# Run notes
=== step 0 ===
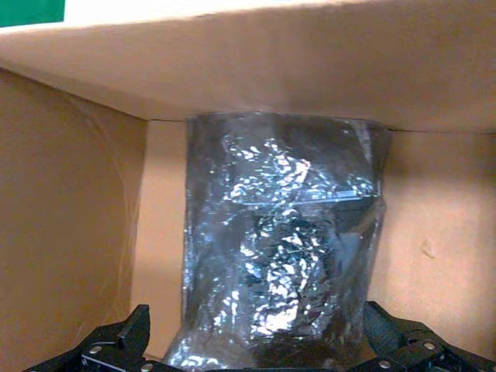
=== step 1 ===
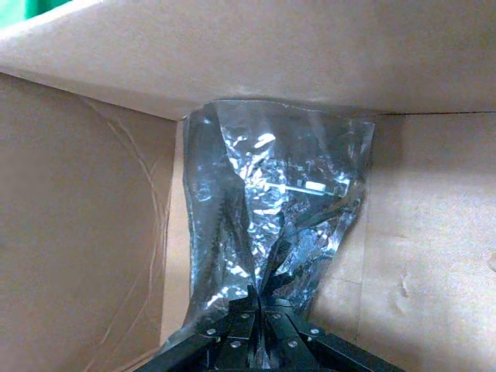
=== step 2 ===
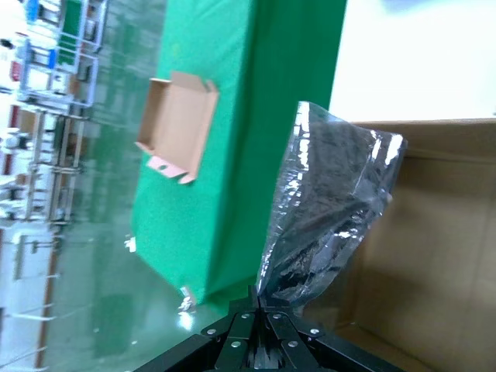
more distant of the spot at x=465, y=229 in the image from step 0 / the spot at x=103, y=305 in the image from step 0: The spot at x=103, y=305 in the image from step 0
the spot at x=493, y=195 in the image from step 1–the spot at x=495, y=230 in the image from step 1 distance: 19 millimeters
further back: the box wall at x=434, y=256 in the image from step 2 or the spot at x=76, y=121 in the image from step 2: The spot at x=76, y=121 in the image from step 2
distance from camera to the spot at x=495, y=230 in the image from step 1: 164 millimeters
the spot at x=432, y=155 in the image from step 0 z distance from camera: 227 millimeters
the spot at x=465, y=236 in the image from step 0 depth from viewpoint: 219 millimeters
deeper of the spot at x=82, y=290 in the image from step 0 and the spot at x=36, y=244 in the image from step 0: The spot at x=82, y=290 in the image from step 0
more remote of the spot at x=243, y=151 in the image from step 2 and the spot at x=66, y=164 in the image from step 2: The spot at x=66, y=164 in the image from step 2
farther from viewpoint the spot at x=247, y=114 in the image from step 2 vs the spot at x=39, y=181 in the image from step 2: The spot at x=39, y=181 in the image from step 2
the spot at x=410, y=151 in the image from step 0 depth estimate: 232 millimeters
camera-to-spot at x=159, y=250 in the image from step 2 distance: 977 millimeters
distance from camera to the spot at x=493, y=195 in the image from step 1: 165 millimeters
